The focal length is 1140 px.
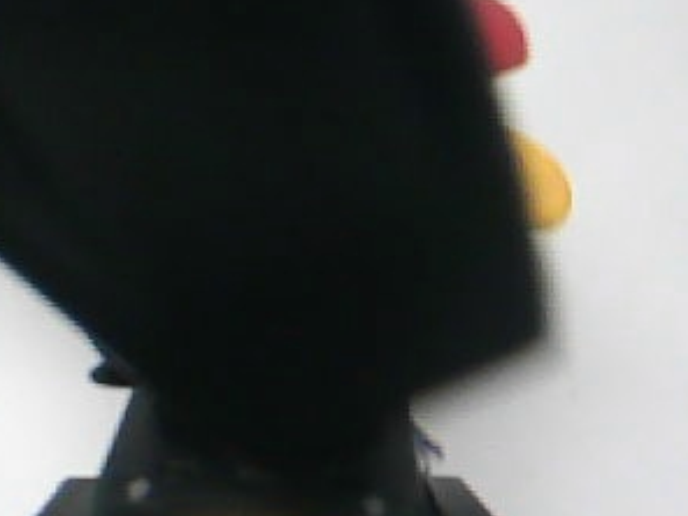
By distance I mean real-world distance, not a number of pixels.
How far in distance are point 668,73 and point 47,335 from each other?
0.321 metres

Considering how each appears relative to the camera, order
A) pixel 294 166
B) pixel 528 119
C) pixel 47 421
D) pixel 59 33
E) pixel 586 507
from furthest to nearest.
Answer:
pixel 528 119 → pixel 586 507 → pixel 47 421 → pixel 294 166 → pixel 59 33

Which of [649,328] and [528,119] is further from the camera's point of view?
[528,119]

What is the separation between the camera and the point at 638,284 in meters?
0.470

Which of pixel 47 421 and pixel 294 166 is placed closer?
pixel 294 166

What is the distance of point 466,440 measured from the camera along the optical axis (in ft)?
1.323

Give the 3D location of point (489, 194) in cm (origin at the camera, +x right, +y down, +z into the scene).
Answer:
(1.3, -0.6, 10.2)

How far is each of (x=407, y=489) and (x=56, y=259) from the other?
38 millimetres

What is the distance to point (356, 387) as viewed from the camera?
10.1 cm

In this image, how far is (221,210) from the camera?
0.088m

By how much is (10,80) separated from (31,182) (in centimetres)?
1.0

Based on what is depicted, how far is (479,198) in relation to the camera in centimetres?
10.2

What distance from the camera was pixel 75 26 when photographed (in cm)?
6.3

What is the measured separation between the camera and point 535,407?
42.2cm

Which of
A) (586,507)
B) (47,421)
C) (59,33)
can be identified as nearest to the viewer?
(59,33)

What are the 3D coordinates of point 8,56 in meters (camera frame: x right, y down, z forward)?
(-0.019, -0.011, 0.064)

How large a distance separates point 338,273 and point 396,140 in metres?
0.013

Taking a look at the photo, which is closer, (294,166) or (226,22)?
(226,22)

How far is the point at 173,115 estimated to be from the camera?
0.237 feet

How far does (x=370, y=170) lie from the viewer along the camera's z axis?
0.302 ft

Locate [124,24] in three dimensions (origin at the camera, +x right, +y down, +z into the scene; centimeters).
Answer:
(-1.2, -1.3, 6.5)

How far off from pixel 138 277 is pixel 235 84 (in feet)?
0.076

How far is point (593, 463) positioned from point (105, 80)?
14.81 inches
